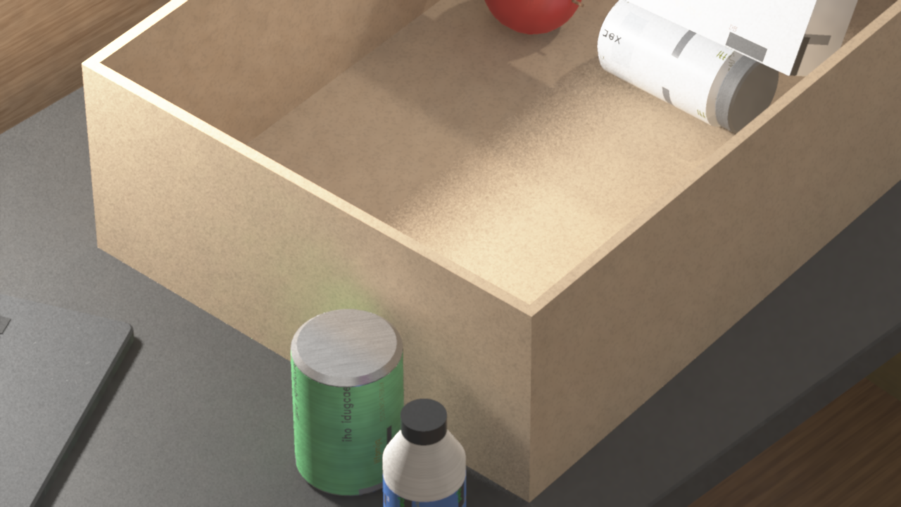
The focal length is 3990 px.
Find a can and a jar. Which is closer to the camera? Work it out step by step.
Can: pixel (345, 399), depth ≈ 261.4 cm
Jar: pixel (685, 67), depth ≈ 292.4 cm
Compare the depths: 261.4 < 292.4
Closer to the camera: can
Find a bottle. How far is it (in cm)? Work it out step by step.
Pixel: (424, 460)
Edge pixels: (384, 452), (464, 452)
Size in pixels = 464 - 384 = 80 px
True size ≈ 5.1 cm
Depth = focal length · true size / size in pixels = 3990 · 5.1 / 80 = 254.4 cm
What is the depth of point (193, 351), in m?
2.79
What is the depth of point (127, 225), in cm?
282.5
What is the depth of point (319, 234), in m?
2.67
